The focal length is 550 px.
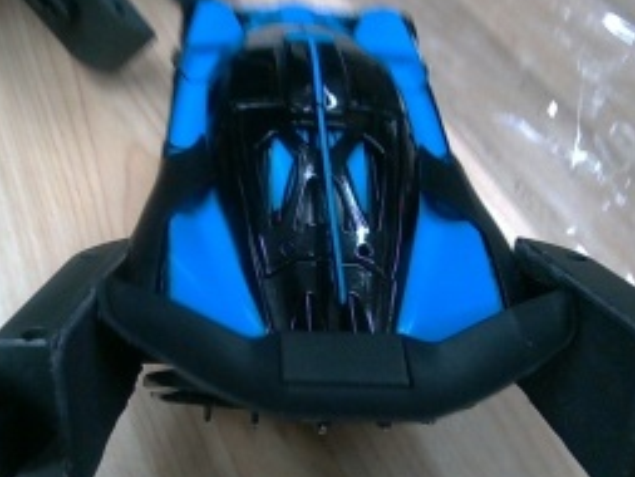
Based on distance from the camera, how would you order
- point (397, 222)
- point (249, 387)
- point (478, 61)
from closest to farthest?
point (249, 387), point (397, 222), point (478, 61)

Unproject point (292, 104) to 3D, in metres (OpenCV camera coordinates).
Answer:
(-0.004, -0.023, 0.093)

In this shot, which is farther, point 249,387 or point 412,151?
point 412,151

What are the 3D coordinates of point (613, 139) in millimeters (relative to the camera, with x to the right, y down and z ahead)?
(97, -33, 190)

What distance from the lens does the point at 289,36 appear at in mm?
105

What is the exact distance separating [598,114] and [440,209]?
0.135m

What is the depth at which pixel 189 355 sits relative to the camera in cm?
6.7

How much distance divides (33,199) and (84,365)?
0.088 m

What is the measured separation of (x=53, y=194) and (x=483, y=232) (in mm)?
111

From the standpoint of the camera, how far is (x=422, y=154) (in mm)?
96

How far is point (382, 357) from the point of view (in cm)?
6.6

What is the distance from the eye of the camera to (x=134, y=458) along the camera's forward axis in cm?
11.0

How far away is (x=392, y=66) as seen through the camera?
11.8cm

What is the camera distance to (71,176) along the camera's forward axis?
0.479 ft

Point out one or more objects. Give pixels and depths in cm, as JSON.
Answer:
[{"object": "car", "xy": [320, 202], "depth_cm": 8.6}]

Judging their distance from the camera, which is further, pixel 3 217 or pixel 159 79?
pixel 159 79

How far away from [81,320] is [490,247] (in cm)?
6.2

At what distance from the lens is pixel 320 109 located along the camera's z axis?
0.093 metres
